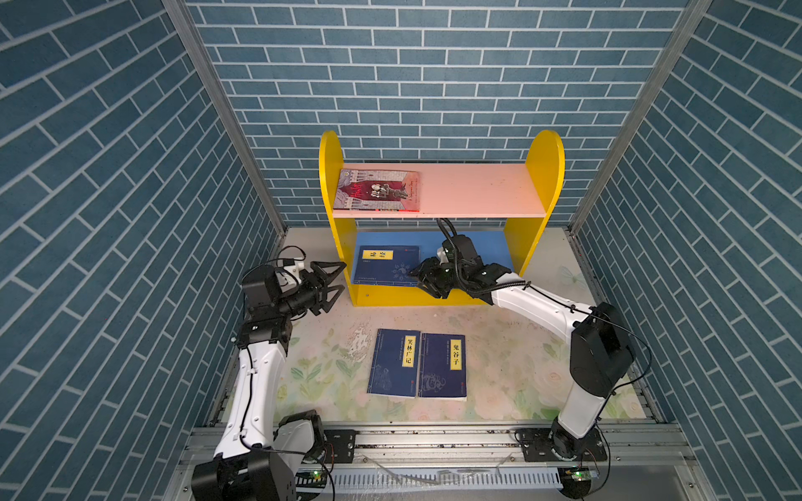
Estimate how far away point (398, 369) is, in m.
0.861
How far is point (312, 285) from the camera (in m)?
0.655
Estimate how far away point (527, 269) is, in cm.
86.3
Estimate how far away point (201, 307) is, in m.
0.816
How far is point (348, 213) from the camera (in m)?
0.701
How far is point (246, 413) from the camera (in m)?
0.434
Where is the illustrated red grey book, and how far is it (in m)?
(379, 191), 0.741 m
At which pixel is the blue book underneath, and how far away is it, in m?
(442, 375), 0.856 m
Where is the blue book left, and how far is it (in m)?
(394, 362), 0.872 m
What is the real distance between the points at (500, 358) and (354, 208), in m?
0.599
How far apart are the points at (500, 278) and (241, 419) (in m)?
0.495
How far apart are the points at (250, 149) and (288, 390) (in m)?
0.769
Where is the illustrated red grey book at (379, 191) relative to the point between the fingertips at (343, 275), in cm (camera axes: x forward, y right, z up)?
-1.8, 9.3, 20.4
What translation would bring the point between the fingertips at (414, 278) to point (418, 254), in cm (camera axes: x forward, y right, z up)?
8.1, 1.2, 6.7
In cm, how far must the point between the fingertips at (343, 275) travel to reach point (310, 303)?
11.3
